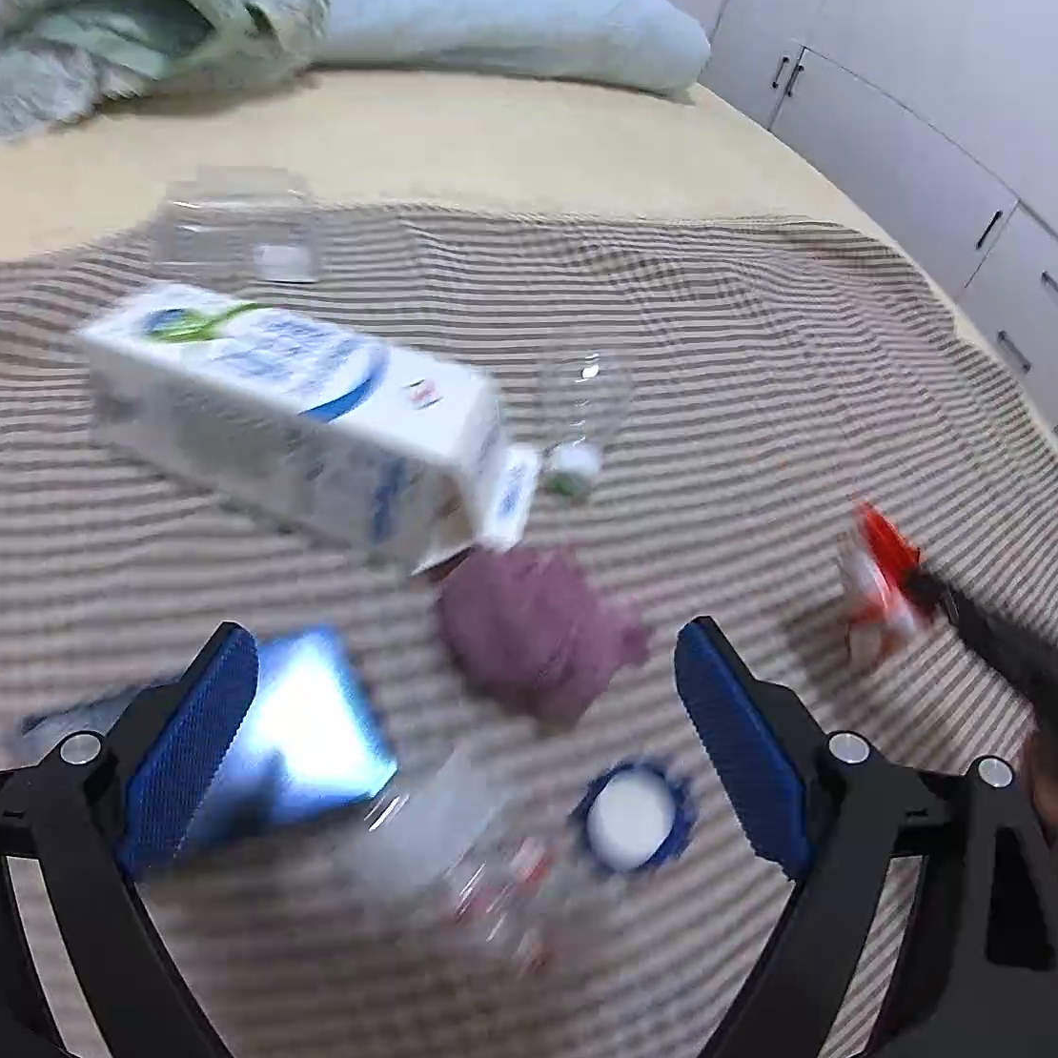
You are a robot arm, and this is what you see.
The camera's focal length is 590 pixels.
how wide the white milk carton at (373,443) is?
9 cm.

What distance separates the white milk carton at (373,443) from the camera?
22 cm.

